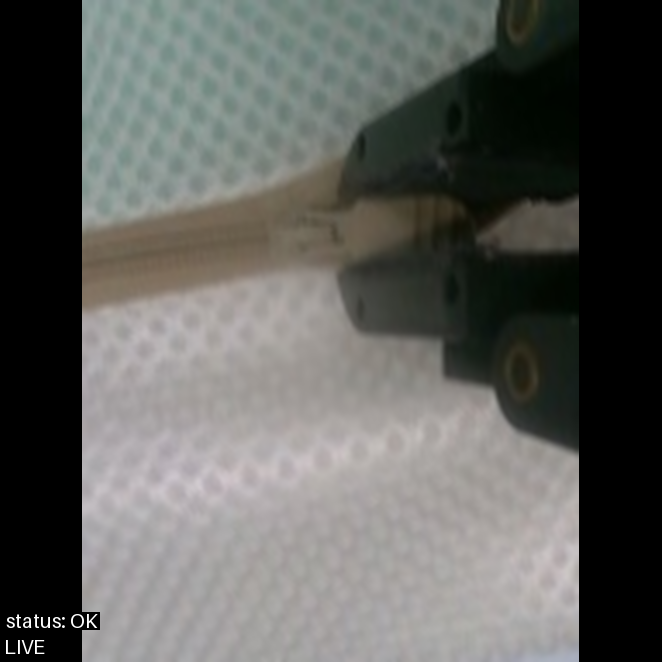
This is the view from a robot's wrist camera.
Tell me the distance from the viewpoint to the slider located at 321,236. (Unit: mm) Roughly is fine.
I'd estimate 101 mm.

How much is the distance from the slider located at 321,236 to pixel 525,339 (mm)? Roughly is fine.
Roughly 39 mm in a straight line.

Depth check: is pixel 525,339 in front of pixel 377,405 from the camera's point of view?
yes

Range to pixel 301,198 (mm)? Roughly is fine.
It's about 112 mm away.

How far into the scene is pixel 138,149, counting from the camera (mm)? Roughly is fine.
Close to 136 mm.

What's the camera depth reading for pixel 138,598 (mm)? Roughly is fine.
The camera is 139 mm from pixel 138,598.

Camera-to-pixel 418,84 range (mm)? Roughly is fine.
About 121 mm.

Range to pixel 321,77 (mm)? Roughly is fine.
130 mm, roughly.

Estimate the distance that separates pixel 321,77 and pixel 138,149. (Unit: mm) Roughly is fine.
Just about 35 mm.

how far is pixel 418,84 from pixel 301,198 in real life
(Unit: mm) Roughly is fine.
It's about 30 mm.

